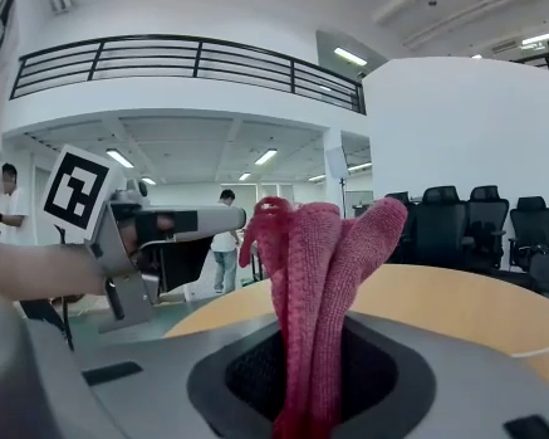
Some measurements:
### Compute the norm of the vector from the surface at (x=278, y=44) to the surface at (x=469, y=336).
Roughly 177.1 inches.

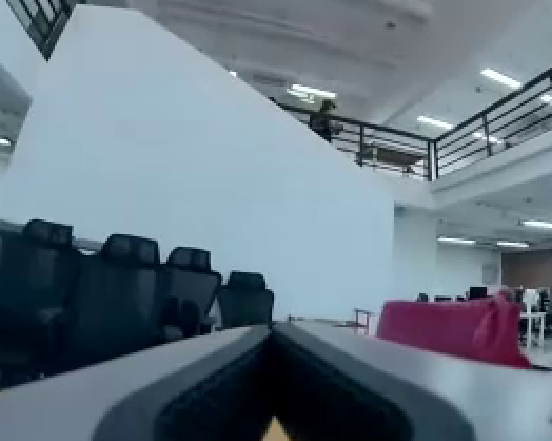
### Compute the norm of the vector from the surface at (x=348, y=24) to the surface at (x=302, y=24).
Roughly 37.2 inches.

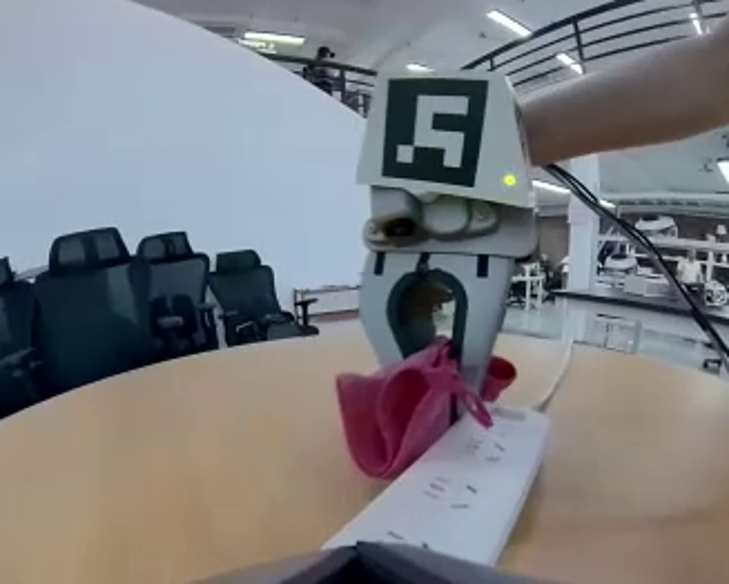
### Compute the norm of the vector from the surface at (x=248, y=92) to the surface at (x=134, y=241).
Roughly 61.4 inches.

